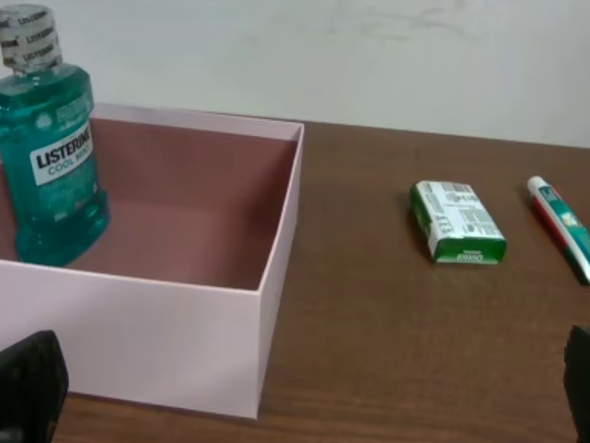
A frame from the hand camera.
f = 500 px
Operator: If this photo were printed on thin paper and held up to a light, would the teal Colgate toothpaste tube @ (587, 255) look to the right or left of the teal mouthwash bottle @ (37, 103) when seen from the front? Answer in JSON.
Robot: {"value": "right"}
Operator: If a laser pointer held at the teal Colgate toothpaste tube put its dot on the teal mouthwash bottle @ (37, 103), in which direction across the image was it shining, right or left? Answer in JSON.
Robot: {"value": "left"}
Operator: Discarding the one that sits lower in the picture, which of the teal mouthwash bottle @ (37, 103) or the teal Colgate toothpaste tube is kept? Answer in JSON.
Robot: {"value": "the teal mouthwash bottle"}
